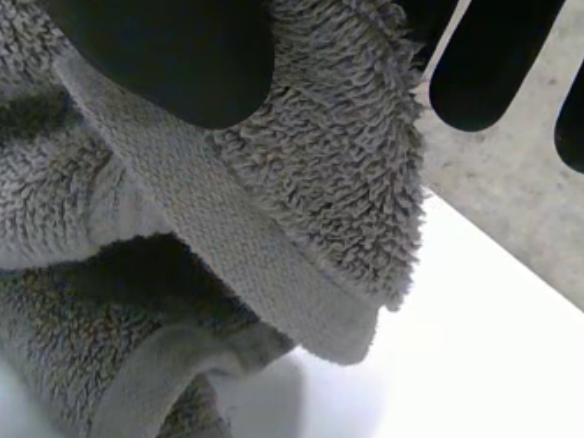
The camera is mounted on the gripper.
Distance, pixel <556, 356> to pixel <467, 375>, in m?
approx. 0.124 metres
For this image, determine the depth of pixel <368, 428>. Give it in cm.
approx. 29.1 centimetres
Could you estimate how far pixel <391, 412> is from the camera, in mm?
approx. 306 millimetres
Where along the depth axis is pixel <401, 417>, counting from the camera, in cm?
approx. 30.6 centimetres
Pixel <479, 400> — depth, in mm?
approx. 353 millimetres
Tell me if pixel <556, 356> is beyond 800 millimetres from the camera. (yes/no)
no
